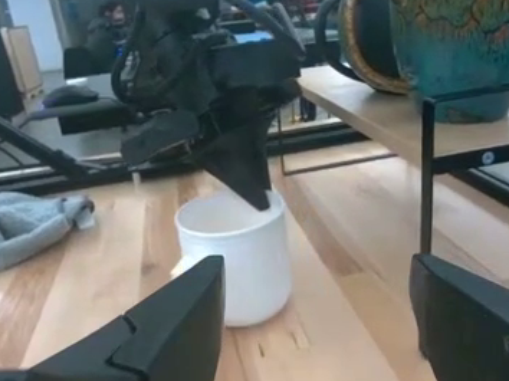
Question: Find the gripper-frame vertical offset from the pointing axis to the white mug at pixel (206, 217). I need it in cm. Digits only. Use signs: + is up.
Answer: -9.8

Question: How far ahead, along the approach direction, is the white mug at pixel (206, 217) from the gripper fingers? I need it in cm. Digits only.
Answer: 25.1

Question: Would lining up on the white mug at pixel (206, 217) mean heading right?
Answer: No.

